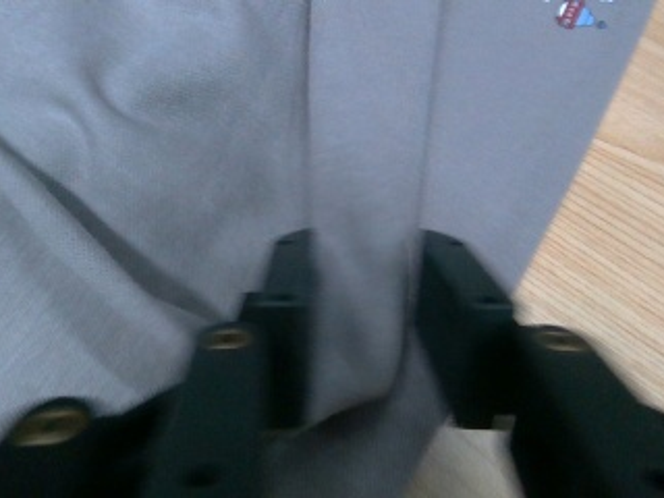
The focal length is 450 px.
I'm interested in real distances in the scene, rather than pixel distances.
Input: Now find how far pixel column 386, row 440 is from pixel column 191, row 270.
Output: 0.053 m.
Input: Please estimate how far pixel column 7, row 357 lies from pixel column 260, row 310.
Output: 0.054 m.
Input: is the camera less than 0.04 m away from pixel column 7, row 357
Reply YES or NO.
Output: NO.
